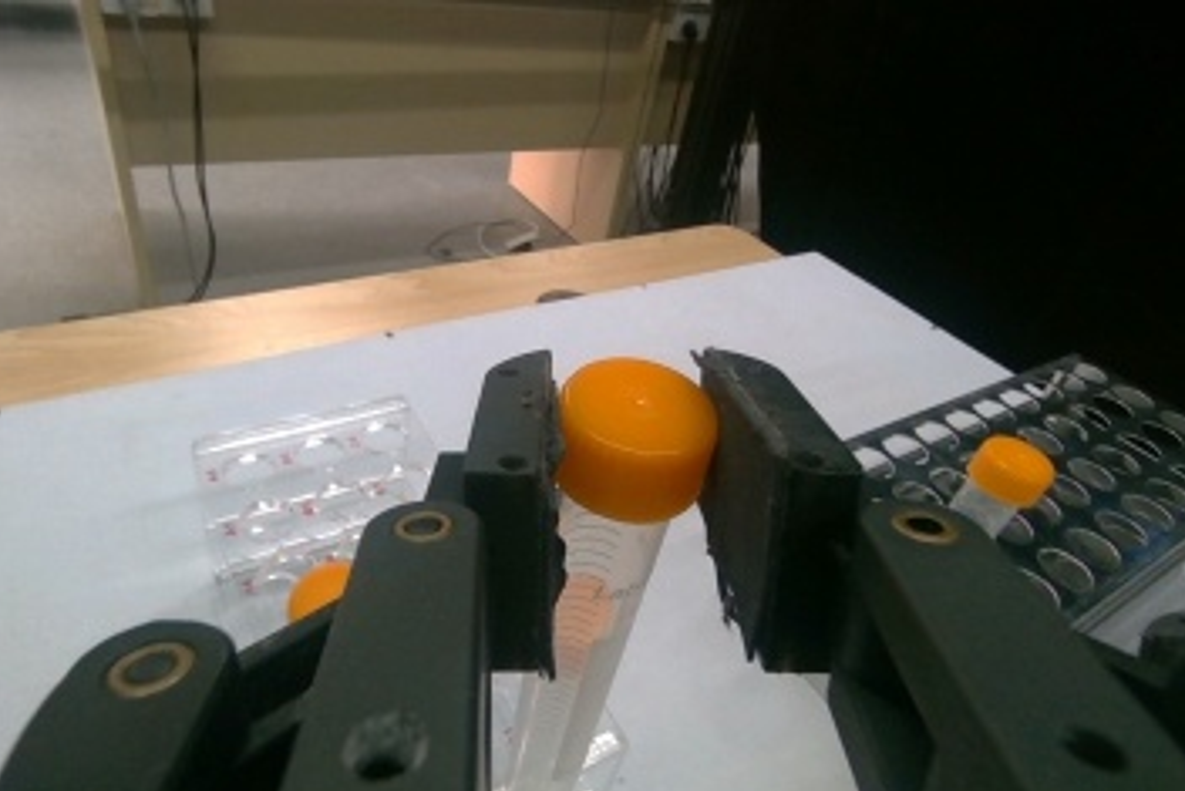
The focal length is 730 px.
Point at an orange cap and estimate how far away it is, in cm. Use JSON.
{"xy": [637, 415], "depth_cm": 9.7}
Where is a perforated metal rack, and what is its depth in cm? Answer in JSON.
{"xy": [1159, 476], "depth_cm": 31.8}
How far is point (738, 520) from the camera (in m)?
0.090
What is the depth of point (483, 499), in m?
0.078
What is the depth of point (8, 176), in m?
2.010
